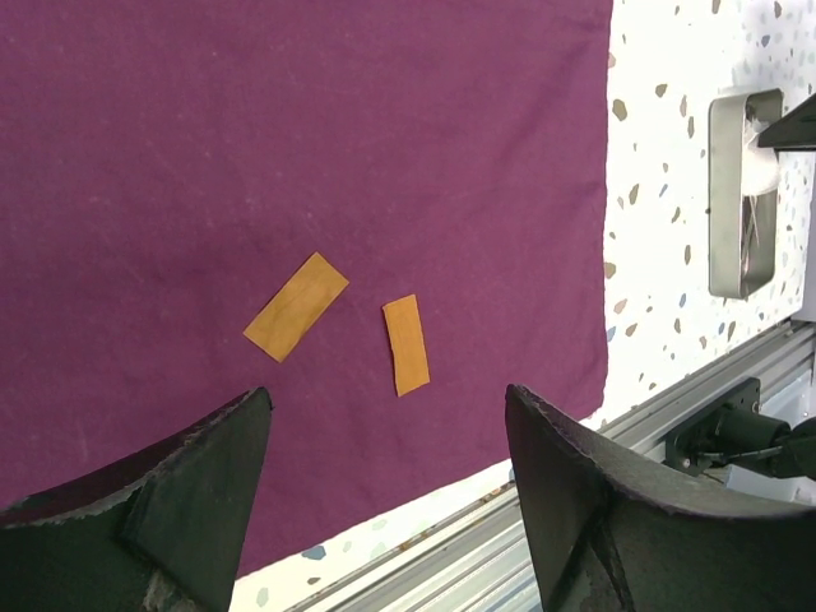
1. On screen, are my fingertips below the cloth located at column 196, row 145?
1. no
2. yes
2. yes
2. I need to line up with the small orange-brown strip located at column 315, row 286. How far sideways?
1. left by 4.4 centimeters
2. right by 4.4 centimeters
1. left by 4.4 centimeters
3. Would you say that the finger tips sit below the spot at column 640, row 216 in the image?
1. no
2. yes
2. yes
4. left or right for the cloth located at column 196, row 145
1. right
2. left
2. left
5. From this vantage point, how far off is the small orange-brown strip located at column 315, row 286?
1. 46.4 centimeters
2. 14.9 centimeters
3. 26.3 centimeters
3. 26.3 centimeters
